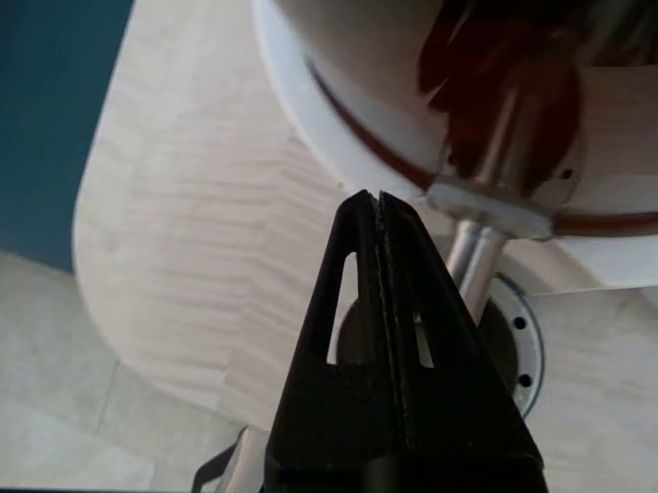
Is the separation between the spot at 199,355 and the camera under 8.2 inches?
No

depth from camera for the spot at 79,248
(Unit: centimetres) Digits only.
46

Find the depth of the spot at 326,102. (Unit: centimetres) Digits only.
14

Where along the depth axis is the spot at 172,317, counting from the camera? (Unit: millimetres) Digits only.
425

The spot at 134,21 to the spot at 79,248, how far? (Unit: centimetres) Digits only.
22

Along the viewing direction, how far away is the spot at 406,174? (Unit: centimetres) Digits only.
13

